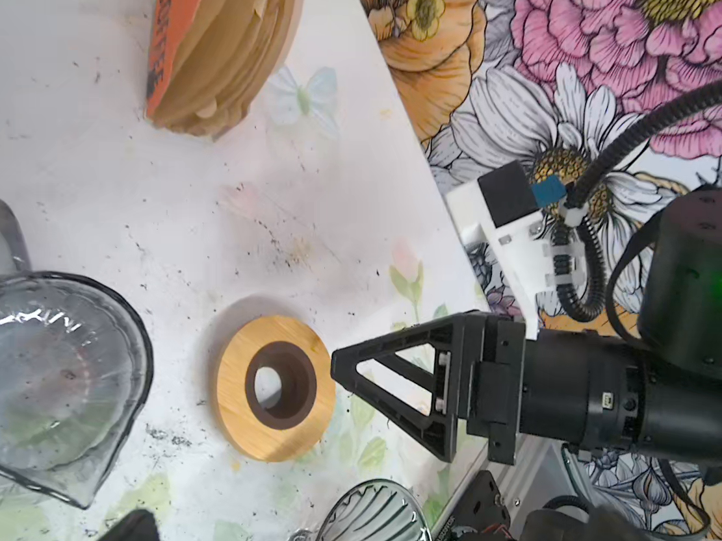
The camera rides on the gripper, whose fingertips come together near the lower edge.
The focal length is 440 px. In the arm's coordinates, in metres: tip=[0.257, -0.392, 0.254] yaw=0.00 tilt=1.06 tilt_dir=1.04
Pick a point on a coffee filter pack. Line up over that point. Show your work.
Coffee filter pack: pixel (225, 39)
Going straight down, the gripper lands at: (96, 503)
Error right in the image ≈ 0.006 m
Error up in the image ≈ 0.283 m
Image right, in the arm's axes = (cos(yaw), sin(yaw)) = (cos(0.00), sin(0.00)) = (1.000, 0.000)
Image up, in the arm's axes = (-sin(yaw), cos(yaw)) = (0.000, 1.000)
Move = error right × image right + error up × image up = 0.006 × (1.000, 0.000) + 0.283 × (0.000, 1.000) = (0.006, 0.283) m
Goal = tip + move = (0.257, -0.392) + (0.006, 0.283) = (0.263, -0.109) m
Distance to move = √(0.006² + 0.283²) = 0.283 m
Lined up before moving (within 0.02 m)? 0.283 ≥ 0.02, so no
